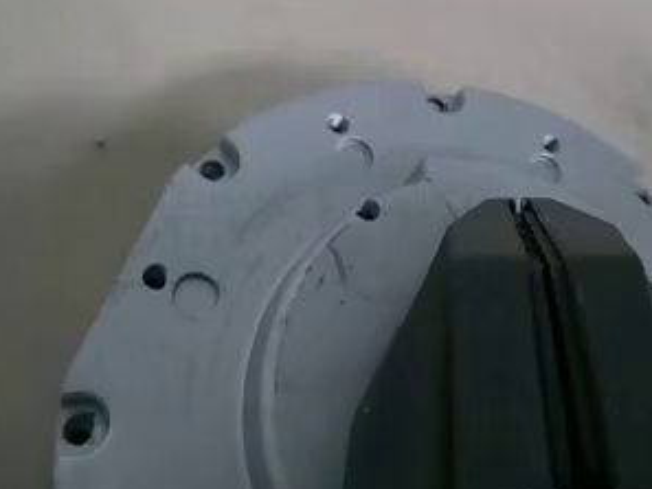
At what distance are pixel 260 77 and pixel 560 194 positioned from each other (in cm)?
5.5

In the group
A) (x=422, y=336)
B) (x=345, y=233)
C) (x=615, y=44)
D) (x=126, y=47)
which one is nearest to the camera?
(x=422, y=336)

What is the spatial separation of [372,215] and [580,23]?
0.364 ft

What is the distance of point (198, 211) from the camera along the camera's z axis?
99 millimetres

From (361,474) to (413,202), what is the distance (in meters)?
0.05

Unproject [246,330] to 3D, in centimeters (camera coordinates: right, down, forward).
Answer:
(-0.8, 0.9, 9.4)

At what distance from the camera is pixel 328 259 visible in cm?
9.9

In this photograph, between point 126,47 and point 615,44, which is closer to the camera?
point 126,47

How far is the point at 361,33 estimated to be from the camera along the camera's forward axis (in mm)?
157

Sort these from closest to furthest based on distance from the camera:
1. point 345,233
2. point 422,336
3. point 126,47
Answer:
point 422,336 → point 345,233 → point 126,47

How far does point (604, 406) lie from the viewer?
6.0 centimetres

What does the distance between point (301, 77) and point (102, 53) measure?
33mm

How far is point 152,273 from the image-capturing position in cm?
9.7

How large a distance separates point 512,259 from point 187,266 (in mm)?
37

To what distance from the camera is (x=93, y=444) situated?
8.7cm

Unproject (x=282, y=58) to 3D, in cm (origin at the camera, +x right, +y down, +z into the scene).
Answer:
(-0.7, -3.2, 14.6)

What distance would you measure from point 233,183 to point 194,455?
0.03 meters

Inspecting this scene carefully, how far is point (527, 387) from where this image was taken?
0.205 ft

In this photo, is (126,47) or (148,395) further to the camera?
(126,47)

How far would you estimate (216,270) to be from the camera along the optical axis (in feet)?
0.32

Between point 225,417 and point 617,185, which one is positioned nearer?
point 225,417

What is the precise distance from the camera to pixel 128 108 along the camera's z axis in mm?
131

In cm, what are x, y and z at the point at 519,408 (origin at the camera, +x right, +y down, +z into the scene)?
(1.4, 1.2, 6.1)
